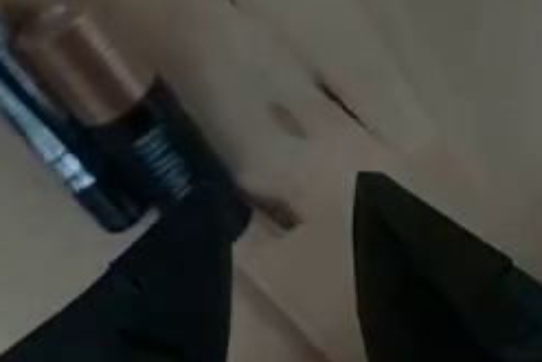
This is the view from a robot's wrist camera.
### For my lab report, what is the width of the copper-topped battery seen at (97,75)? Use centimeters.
1.1

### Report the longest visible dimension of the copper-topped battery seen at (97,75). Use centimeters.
2.0

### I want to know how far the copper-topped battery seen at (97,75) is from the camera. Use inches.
4.2

